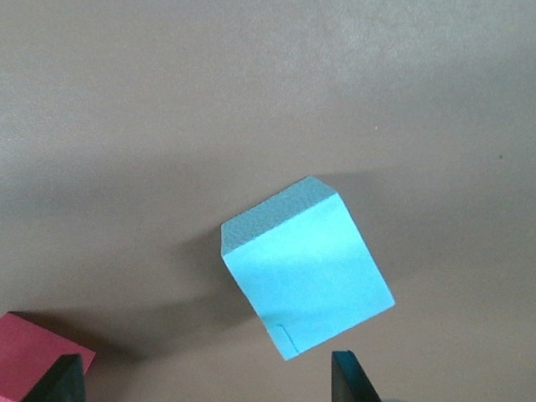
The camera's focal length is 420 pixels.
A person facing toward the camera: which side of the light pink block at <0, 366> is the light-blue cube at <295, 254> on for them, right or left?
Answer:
left
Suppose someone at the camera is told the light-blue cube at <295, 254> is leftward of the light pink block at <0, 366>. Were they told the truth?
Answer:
no
